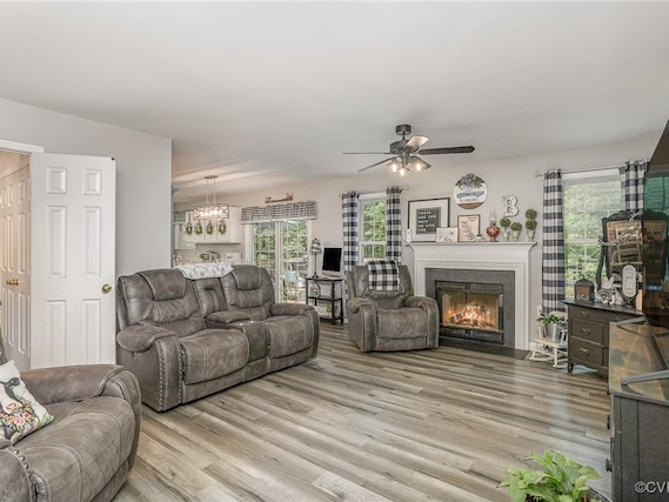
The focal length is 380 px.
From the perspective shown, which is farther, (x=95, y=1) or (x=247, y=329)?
(x=247, y=329)

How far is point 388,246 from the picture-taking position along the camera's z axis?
19.0 feet

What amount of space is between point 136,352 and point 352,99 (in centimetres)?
262

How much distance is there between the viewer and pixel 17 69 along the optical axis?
2.49m

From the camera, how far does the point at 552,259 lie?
443cm

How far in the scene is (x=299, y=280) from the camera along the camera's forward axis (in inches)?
282

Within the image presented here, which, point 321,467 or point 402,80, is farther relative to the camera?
point 402,80

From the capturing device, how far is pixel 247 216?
764 cm

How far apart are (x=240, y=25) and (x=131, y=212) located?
256 centimetres

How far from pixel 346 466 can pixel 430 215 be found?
3.98 meters

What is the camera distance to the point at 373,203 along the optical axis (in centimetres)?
618

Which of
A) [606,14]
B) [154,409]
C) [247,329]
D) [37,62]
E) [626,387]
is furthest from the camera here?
[247,329]

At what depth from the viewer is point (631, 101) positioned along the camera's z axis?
9.82 ft

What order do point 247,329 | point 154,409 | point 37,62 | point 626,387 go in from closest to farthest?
point 626,387, point 37,62, point 154,409, point 247,329

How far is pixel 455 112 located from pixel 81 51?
2.74m

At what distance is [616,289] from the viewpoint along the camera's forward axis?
3.69 m

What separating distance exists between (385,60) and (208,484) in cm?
264

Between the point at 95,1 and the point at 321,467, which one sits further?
the point at 321,467

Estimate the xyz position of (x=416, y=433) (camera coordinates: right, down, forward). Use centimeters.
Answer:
(56, 123, 255)

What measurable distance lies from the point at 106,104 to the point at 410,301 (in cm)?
393

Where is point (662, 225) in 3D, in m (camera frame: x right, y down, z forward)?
(1.62, -0.13, 1.87)

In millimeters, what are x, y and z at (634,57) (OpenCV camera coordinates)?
(1826, -1181, 2300)

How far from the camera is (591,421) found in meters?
2.72
